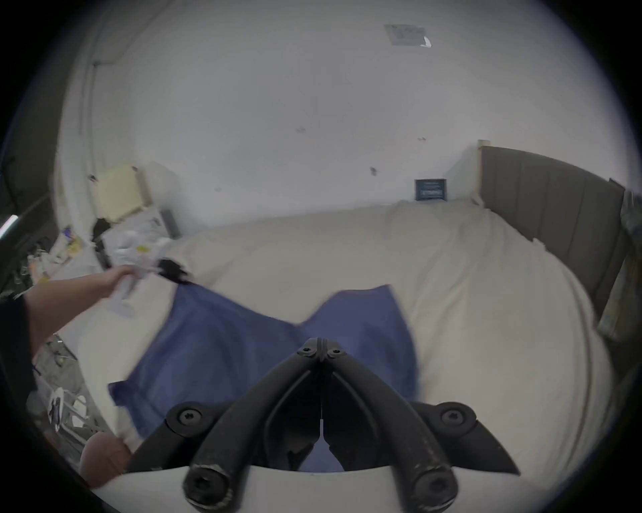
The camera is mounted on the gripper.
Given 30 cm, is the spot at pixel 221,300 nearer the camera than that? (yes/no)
No.
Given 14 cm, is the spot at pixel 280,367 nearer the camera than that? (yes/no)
Yes.
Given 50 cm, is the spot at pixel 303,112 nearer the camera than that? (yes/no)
No.
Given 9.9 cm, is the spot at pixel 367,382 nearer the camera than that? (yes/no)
Yes.
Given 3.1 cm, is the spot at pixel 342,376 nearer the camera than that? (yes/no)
No.
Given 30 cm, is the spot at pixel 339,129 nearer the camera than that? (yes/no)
No.
